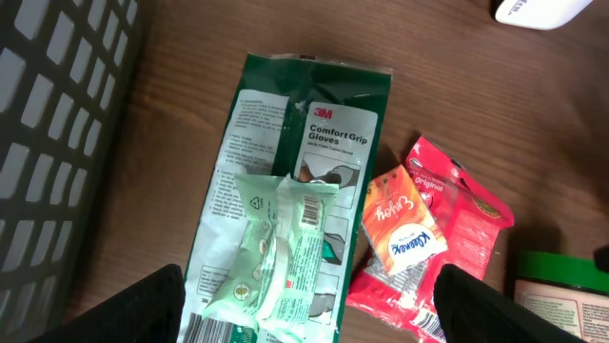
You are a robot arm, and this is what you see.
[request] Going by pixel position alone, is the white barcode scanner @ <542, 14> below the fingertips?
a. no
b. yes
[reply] a
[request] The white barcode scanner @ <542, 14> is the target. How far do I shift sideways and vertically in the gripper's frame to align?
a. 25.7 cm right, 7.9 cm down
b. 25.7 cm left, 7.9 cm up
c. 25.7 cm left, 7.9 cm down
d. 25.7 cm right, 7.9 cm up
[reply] d
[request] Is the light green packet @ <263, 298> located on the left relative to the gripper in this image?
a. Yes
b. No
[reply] a
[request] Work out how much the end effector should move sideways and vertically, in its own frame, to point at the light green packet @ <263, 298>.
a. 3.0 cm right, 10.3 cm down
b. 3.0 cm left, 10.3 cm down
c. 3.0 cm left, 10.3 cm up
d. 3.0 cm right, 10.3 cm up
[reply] b
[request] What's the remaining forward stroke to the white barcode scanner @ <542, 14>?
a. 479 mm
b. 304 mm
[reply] b
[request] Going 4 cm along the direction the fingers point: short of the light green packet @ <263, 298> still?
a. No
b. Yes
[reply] b
